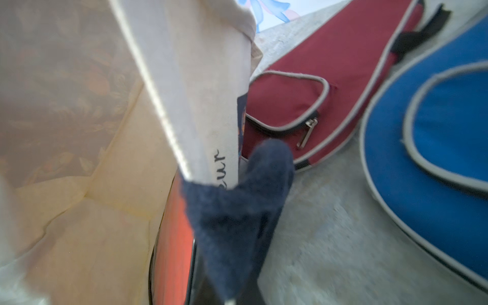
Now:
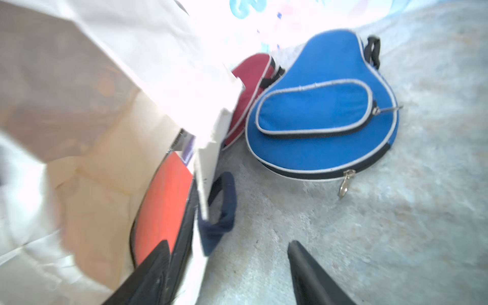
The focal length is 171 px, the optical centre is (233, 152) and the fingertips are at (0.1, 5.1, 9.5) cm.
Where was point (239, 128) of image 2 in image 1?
[345, 137]
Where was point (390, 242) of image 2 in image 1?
out of view
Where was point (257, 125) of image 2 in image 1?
[412, 149]
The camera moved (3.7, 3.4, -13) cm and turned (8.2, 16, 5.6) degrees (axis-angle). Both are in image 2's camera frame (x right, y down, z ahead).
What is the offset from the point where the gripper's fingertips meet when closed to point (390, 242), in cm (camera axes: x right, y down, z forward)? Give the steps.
In image 1: out of view, so can't triangulate
Depth by eye: about 16.4 cm
Right of the camera: about 15.1 cm
Down from the camera: about 8.0 cm
Offset = (right, down, depth) - fingertips = (15.1, 8.0, 16.4) - (0.1, 5.1, 9.5) = (15.0, 2.9, 6.9) cm
Is that point where the fingertips would close? no
